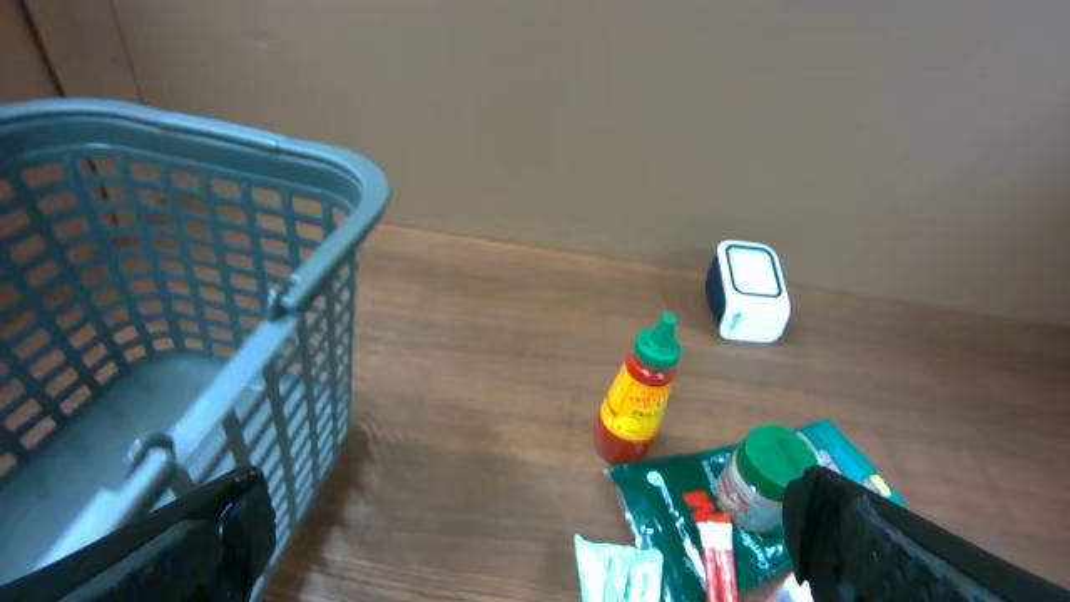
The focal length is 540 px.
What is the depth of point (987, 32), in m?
0.618
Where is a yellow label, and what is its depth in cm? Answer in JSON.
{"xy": [632, 407], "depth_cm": 50.5}
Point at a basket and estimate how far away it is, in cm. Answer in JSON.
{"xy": [154, 348], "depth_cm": 54.4}
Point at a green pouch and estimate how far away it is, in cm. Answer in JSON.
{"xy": [662, 484], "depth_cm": 53.0}
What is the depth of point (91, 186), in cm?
44.8
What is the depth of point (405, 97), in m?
0.707
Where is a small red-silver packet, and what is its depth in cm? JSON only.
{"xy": [714, 527], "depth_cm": 49.0}
